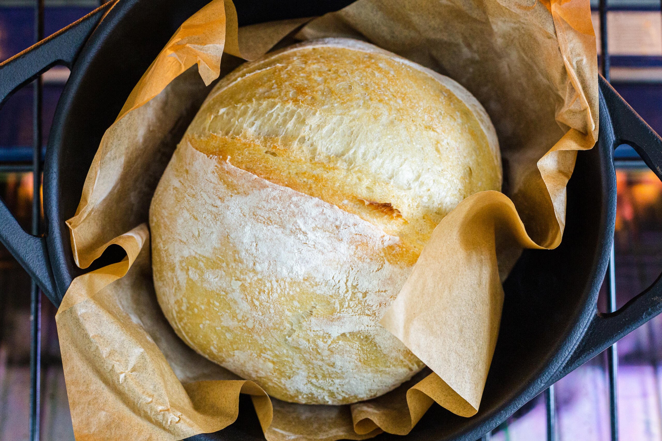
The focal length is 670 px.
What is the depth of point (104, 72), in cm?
36.4
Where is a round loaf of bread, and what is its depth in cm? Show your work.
Location: (314, 213)
Edge pixels: (229, 369), (398, 57)
Size in pixels = sqrt((398 - 229)^2 + (369 - 57)^2) = 355 px
Physical size: about 19.5 cm
Depth = focal length * physical size / size in pixels = 670 * 19.5 / 355 = 36.8 cm
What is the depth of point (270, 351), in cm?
37.5
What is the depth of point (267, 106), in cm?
37.1
